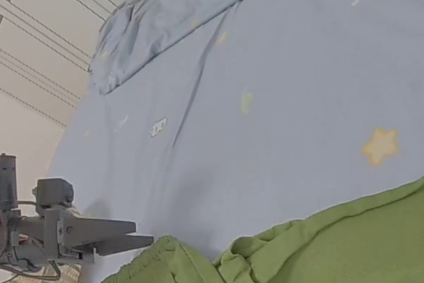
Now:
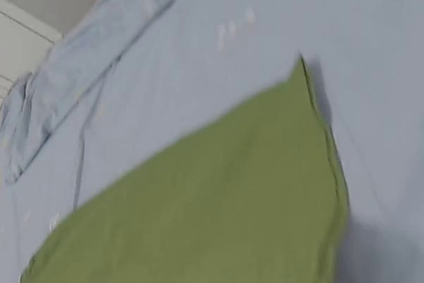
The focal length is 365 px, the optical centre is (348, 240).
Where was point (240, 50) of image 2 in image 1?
[371, 11]
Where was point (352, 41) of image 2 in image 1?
out of view
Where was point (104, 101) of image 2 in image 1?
[225, 33]
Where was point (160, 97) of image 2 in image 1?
[288, 36]
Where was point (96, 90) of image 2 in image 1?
[215, 23]
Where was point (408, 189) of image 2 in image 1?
out of view
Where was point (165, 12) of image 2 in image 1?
out of view
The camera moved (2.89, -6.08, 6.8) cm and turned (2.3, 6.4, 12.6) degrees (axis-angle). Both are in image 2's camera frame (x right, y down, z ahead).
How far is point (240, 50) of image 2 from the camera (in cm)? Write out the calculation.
Same point in image 1: (371, 11)
Lens distortion: too large to triangulate
Depth ≈ 30.2 cm
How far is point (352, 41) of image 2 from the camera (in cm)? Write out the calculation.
Same point in image 1: out of view, so can't triangulate
Depth ≈ 23.1 cm
